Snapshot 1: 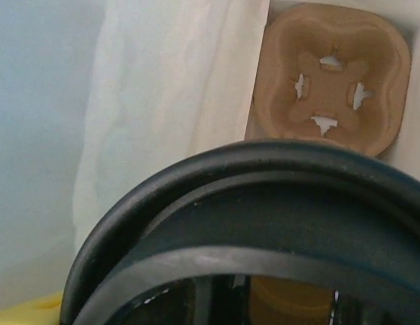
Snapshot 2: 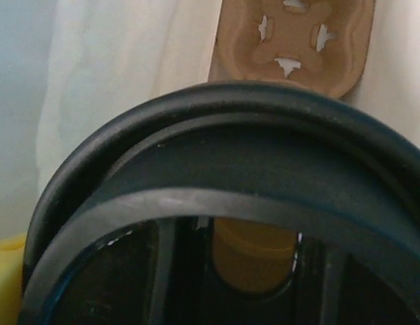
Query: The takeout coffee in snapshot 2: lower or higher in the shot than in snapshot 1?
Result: higher
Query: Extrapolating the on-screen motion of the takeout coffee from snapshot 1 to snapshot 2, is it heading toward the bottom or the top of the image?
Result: the top
